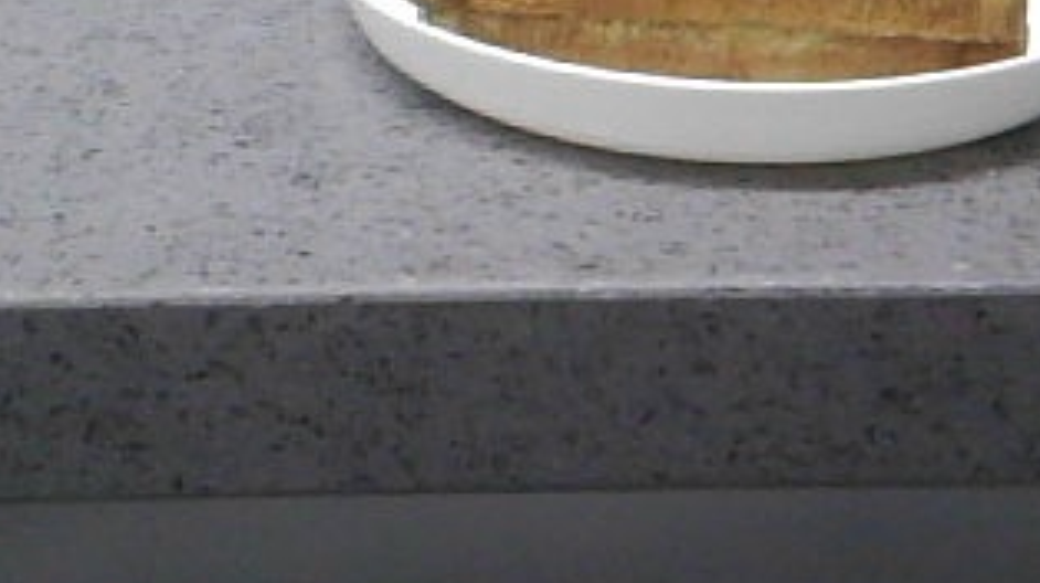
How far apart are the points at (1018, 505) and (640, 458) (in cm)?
8.1
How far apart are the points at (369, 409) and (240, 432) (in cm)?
2.2
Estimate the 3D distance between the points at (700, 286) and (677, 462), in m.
0.033
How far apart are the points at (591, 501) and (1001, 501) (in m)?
0.077
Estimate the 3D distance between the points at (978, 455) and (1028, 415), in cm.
1.1
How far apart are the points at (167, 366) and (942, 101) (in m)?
0.138
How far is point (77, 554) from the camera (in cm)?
30.3
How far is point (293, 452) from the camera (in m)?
0.272
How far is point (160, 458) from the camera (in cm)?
27.2
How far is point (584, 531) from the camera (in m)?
0.304
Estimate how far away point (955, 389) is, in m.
0.270
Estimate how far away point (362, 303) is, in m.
0.262
